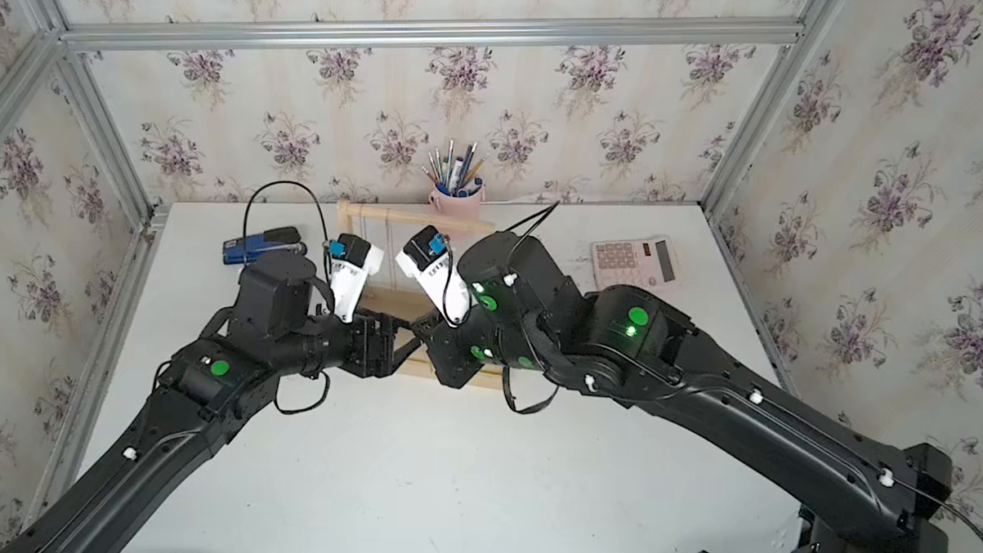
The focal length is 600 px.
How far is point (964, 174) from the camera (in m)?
0.732
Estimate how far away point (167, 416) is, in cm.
48.5
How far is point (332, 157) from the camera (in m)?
1.182
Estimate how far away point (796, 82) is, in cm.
102.5
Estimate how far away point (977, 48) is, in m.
0.716
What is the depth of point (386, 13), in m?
0.973
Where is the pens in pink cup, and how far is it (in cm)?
(455, 176), 113.7 cm
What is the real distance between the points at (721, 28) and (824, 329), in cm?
51.8
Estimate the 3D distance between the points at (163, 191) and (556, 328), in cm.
100.6
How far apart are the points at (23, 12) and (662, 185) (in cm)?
117.9
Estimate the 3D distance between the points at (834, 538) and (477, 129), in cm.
85.2
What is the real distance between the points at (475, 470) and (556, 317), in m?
0.501
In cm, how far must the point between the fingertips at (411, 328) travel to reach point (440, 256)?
13.7
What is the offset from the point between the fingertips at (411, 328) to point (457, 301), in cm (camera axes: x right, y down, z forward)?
4.1, -3.9, -13.0
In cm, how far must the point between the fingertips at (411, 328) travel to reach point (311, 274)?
14.9
